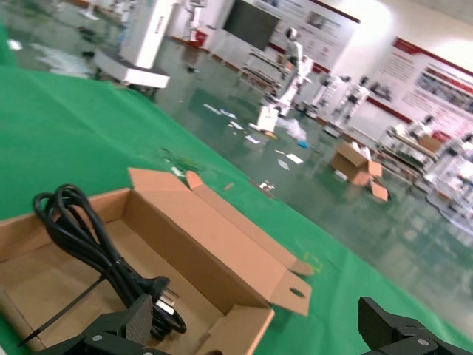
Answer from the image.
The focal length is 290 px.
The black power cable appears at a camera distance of 28.1 cm.
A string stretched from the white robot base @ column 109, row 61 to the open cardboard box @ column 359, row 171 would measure 314.1 cm.
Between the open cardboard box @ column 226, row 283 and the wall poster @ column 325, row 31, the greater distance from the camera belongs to the wall poster.
